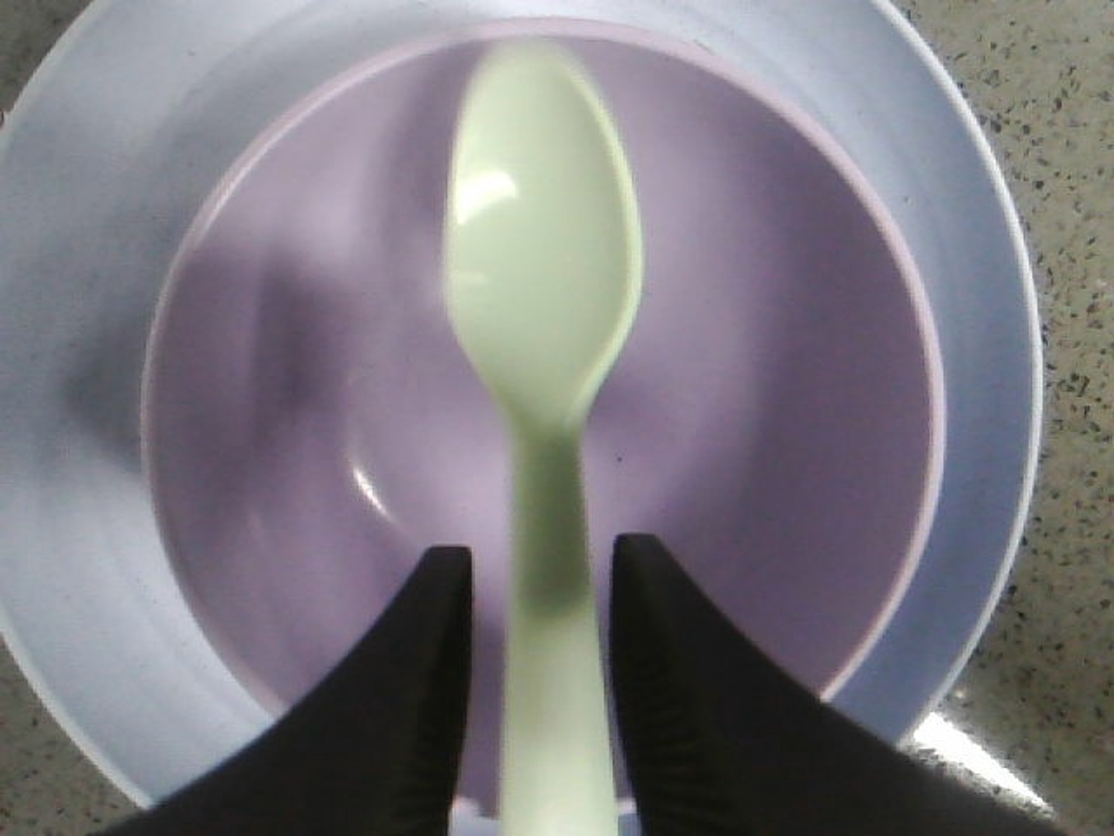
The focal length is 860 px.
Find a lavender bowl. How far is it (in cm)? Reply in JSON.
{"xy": [322, 436], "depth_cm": 18.8}
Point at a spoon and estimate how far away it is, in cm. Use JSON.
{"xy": [543, 235], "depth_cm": 15.0}
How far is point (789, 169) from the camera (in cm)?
15.7
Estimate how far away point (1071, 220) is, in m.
0.21
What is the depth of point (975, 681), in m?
0.20
